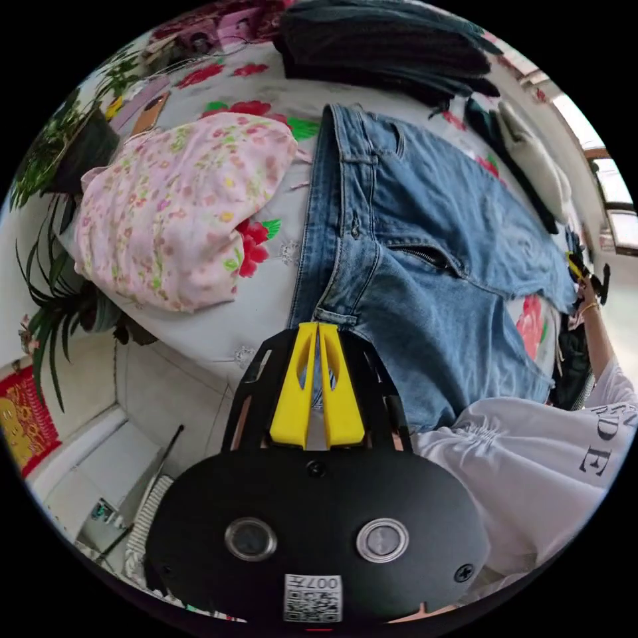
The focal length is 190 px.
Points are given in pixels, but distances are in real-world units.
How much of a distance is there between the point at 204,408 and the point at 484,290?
1393mm

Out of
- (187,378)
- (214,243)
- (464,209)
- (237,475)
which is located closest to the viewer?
(237,475)

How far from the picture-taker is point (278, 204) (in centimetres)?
19.9

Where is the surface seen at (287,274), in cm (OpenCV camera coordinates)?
(-4.0, -5.8, 21.3)

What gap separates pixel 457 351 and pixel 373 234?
207 millimetres

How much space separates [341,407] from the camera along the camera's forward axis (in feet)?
0.232

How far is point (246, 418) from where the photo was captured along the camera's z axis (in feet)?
0.211

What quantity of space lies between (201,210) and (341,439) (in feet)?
0.671

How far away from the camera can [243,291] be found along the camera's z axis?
8.13 inches

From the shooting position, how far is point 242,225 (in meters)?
0.200

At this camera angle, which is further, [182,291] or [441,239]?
[441,239]

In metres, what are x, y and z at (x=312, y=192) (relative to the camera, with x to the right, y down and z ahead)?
(-0.012, -0.161, 0.196)

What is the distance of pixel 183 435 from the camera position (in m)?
0.961

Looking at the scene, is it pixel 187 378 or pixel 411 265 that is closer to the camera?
pixel 411 265

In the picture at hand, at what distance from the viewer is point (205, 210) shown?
0.135m

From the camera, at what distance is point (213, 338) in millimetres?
209

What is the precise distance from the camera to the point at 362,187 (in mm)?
186

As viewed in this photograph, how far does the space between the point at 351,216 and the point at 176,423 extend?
1.519 meters

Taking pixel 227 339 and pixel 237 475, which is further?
pixel 227 339

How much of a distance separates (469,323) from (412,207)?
189 millimetres

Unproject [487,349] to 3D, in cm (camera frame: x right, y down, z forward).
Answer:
(28.3, 4.4, 24.3)

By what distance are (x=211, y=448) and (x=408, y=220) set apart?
5.091 feet

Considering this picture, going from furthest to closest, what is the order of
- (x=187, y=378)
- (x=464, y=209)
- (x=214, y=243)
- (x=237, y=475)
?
(x=187, y=378) → (x=464, y=209) → (x=214, y=243) → (x=237, y=475)
